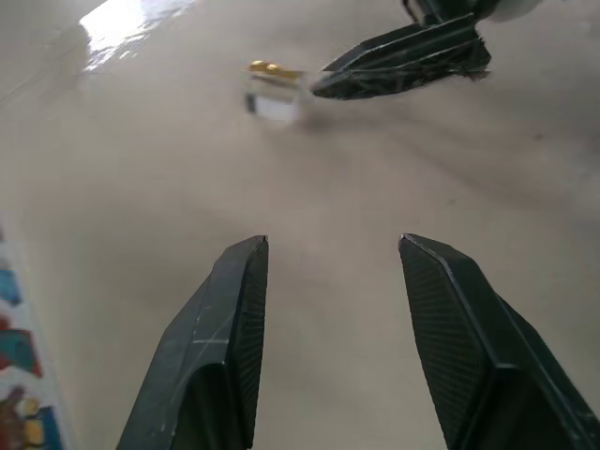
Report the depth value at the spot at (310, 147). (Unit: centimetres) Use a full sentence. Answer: The depth of the spot at (310, 147) is 19.6 cm.
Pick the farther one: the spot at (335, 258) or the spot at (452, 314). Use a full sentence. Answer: Comparing how far the spot at (335, 258) and the spot at (452, 314) are from the camera, the farther is the spot at (335, 258).
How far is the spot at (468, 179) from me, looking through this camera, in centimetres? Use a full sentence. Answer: In this image, the depth of the spot at (468, 179) is roughly 19.5 cm.
